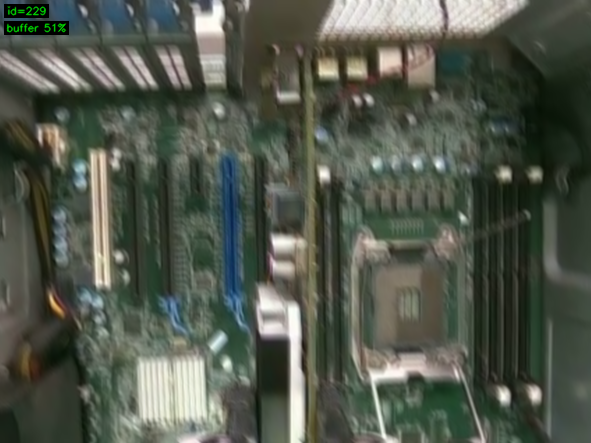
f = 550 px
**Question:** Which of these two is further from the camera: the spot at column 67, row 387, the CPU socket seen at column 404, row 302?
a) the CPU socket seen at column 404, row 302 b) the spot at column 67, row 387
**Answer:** a)

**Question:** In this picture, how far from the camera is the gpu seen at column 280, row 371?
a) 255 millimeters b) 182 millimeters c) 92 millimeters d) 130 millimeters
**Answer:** d)

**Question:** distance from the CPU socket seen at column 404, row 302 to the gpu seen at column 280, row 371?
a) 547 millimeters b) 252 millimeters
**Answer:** b)

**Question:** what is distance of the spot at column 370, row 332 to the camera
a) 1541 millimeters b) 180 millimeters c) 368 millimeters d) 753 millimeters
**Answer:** c)

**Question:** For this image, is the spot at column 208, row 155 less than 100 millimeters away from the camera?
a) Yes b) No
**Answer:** b)

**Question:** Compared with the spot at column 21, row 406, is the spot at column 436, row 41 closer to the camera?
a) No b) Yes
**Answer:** a)

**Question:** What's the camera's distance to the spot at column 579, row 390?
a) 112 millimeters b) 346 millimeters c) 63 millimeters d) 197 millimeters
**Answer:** b)

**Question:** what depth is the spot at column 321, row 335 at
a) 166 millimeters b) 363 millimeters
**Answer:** b)

